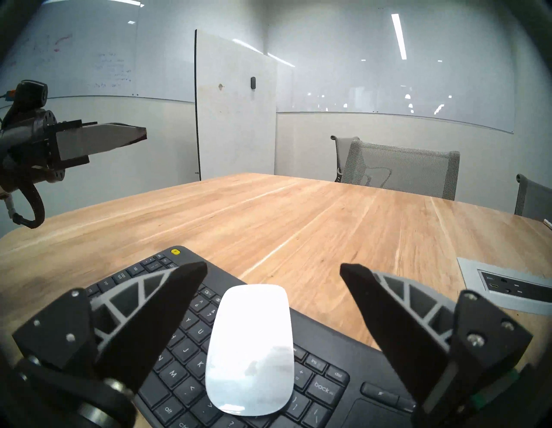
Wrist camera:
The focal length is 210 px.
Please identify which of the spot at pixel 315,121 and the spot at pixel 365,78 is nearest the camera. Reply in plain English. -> I'd say the spot at pixel 365,78.
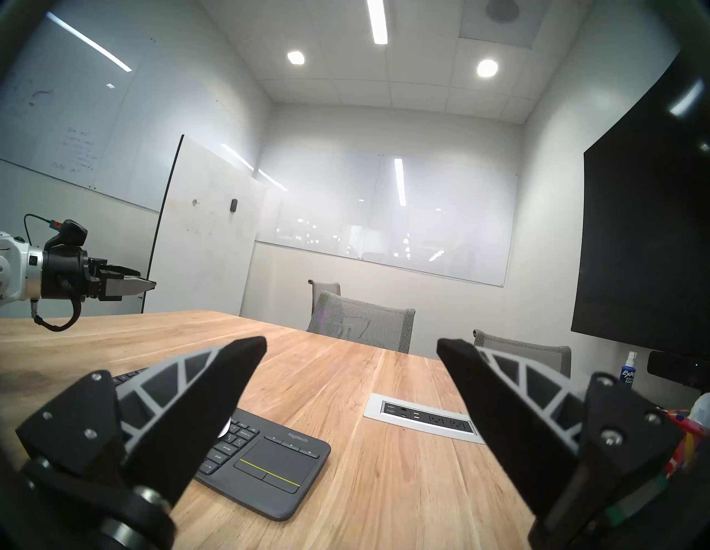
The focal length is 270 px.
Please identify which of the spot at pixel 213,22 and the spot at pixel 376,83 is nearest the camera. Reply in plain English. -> I'd say the spot at pixel 213,22.
